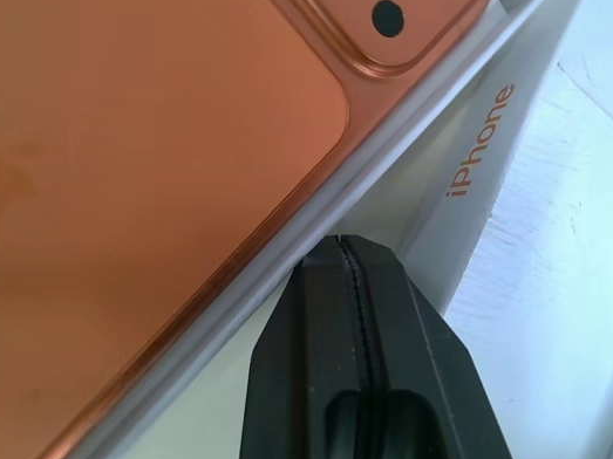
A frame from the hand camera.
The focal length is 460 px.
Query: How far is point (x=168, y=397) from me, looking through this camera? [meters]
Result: 0.075 m.
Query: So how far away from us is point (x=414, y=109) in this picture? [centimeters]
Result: 8.8 cm.
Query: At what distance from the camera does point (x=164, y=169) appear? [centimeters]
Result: 7.9 cm.
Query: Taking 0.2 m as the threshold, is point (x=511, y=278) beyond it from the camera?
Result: Nope.
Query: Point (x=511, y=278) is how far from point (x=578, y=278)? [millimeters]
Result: 23 mm.
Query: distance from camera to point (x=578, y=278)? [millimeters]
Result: 115 mm.
